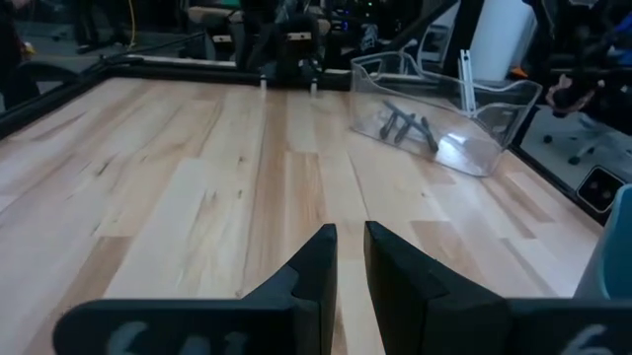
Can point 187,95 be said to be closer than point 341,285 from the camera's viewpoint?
No

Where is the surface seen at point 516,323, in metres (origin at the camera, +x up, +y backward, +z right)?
(-0.016, -0.035, 0.022)

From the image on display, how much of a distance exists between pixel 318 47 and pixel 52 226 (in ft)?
1.36

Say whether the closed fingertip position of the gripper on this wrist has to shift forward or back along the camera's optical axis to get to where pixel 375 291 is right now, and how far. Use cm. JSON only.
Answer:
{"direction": "back", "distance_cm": 1.9}

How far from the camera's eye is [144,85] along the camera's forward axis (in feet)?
2.05

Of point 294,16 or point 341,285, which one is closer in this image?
point 341,285

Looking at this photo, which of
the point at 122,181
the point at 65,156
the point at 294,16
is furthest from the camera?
the point at 294,16

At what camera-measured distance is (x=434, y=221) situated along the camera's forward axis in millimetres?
348

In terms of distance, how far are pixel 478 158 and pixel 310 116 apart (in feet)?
0.92

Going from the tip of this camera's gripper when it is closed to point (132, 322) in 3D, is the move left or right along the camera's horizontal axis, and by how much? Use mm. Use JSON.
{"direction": "left", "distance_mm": 31}

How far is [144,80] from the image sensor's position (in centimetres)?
65.4

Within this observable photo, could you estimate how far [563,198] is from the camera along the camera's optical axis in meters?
0.41

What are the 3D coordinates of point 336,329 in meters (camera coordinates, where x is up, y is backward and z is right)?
(-0.107, -0.229, 0.012)

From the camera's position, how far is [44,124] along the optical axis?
448mm

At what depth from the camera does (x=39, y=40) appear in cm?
381.5

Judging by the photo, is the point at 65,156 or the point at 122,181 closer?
the point at 122,181

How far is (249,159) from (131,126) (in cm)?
19.8

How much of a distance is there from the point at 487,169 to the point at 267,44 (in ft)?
1.21

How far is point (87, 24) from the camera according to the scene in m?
3.82

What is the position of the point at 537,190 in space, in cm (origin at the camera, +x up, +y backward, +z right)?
(-1.4, -42.6, 29.4)

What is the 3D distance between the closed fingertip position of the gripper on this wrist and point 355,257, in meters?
0.19

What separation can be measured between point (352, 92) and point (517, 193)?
0.932 feet

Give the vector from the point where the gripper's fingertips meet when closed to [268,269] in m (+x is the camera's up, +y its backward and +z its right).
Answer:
(-0.056, -0.160, -0.053)

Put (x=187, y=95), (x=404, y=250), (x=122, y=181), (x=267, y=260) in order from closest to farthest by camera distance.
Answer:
(x=404, y=250) < (x=267, y=260) < (x=122, y=181) < (x=187, y=95)

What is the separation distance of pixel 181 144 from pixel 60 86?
0.29 meters

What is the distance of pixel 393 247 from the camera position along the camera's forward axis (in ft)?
0.28

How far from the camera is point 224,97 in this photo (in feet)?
2.02
